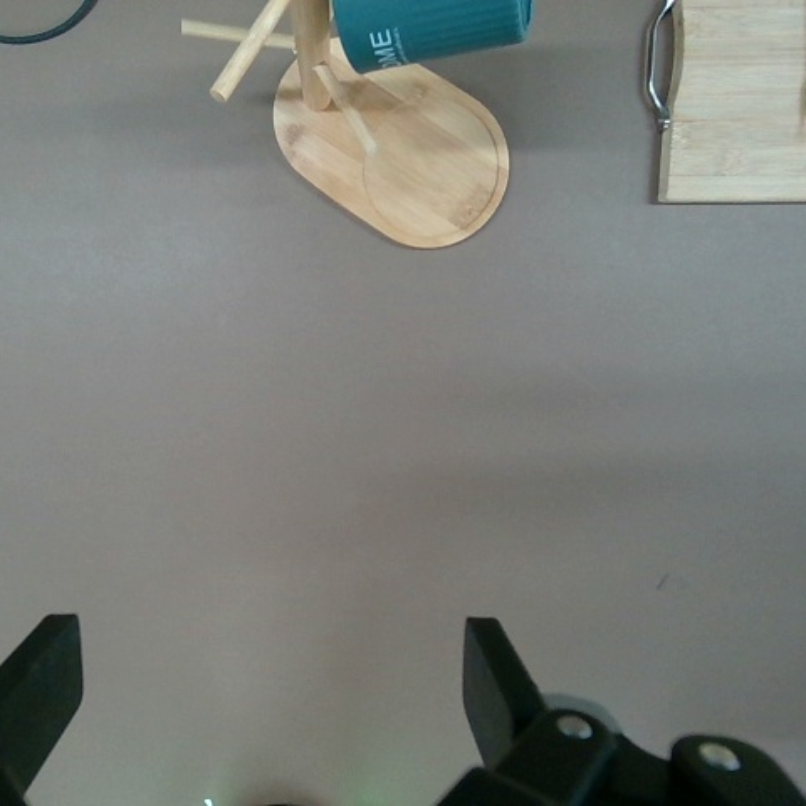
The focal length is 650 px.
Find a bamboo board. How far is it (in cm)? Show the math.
Position in the image: (432, 183)
Endpoints: (348, 210), (432, 74)
Size in pixels = sqrt((432 - 348)^2 + (210 - 74)^2) = 160 px
True size: about 13.5 cm
Depth = focal length * true size / size in pixels = 650 * 13.5 / 160 = 54.8 cm
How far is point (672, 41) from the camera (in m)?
0.55
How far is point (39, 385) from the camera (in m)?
0.62
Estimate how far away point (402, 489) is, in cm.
62.8
